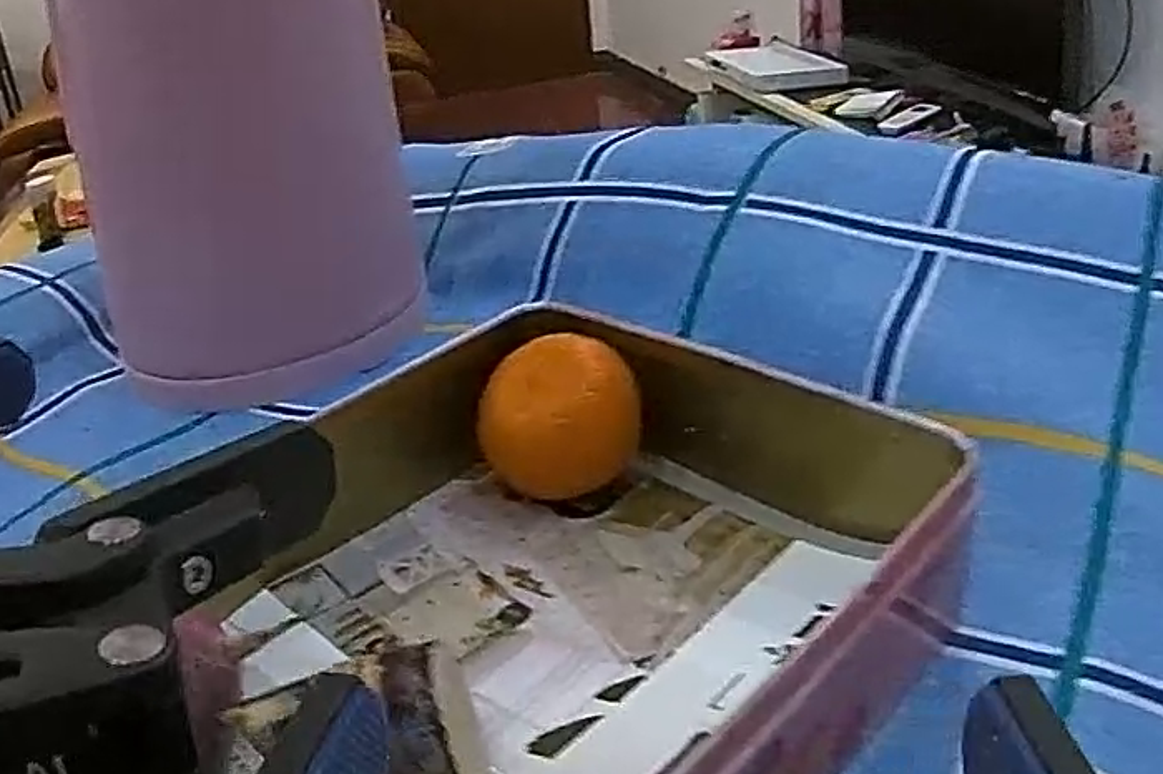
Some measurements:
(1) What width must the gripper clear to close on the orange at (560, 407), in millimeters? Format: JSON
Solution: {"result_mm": 46}
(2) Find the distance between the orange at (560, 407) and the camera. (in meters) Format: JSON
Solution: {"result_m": 0.276}
